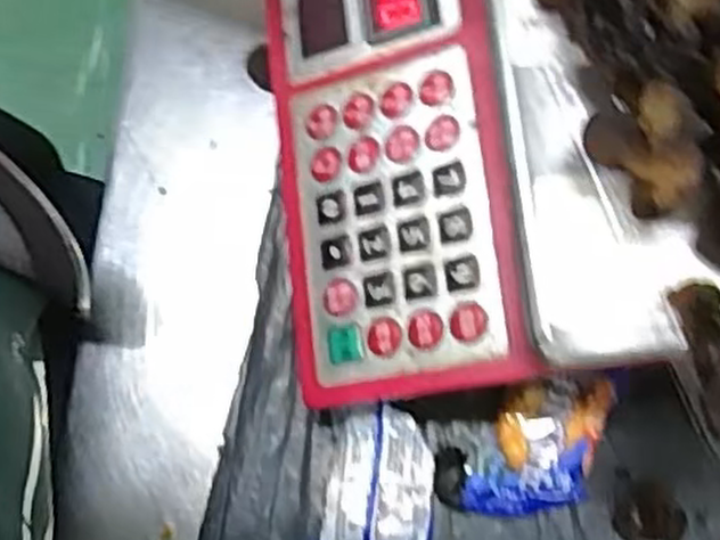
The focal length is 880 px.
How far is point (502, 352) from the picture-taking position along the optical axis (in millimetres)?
311

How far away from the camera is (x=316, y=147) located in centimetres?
35.9

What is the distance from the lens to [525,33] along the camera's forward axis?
29.6 centimetres

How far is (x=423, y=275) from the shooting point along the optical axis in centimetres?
32.8

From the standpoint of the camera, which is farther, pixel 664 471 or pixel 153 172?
pixel 153 172

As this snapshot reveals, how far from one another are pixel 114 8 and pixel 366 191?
42.33 inches

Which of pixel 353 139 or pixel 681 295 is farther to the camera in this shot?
pixel 353 139

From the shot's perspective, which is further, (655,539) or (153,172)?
(153,172)

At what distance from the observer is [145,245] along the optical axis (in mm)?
405

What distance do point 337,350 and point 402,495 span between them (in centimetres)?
6.7

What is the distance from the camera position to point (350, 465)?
0.36 metres

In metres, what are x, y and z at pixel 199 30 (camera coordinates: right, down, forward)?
(-0.076, -0.115, 0.422)

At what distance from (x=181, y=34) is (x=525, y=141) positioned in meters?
0.20

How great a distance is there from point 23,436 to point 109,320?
0.289ft

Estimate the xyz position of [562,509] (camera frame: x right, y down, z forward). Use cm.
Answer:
(8.5, 10.1, 37.0)

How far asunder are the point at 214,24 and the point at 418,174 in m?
0.15

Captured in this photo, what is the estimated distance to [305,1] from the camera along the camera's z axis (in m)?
0.37

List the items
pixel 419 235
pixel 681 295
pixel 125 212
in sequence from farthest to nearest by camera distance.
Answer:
pixel 125 212 → pixel 419 235 → pixel 681 295

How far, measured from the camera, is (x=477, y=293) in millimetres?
317

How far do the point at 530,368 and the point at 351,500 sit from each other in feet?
0.33

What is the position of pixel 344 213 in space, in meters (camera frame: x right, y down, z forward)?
(-0.006, -0.022, 0.347)

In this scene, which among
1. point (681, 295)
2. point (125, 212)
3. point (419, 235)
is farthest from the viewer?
point (125, 212)

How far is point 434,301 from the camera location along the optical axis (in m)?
0.33
